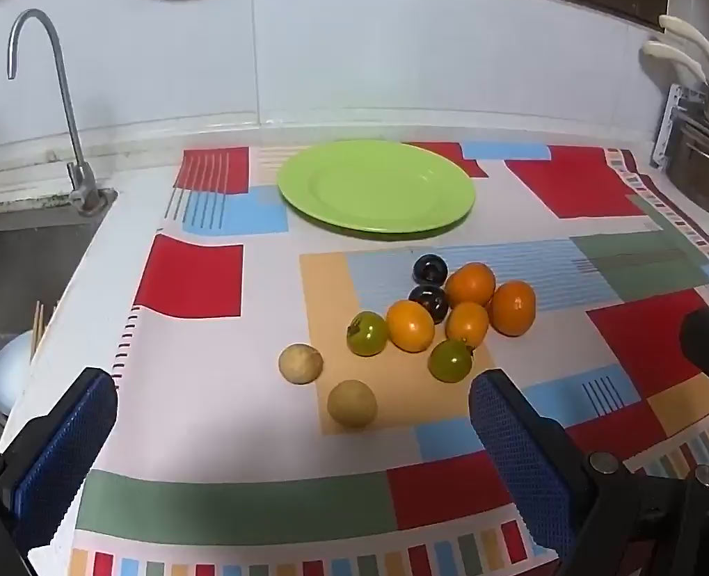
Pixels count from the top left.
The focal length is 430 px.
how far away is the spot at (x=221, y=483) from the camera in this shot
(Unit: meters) 0.210
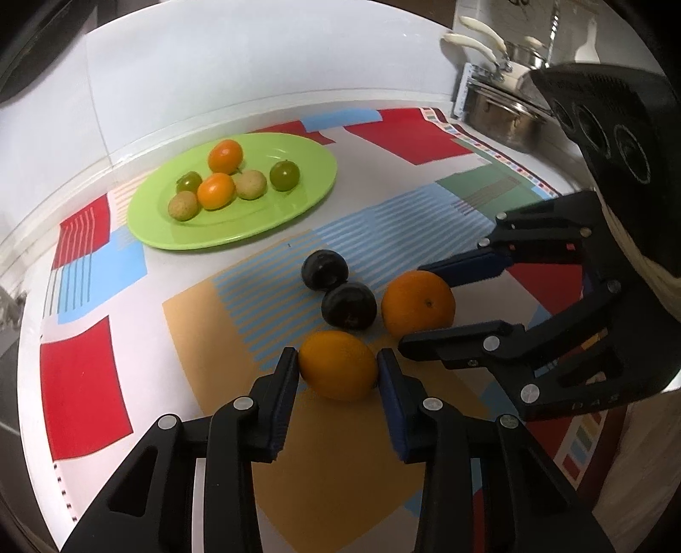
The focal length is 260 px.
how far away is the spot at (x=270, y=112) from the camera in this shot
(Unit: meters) 0.299
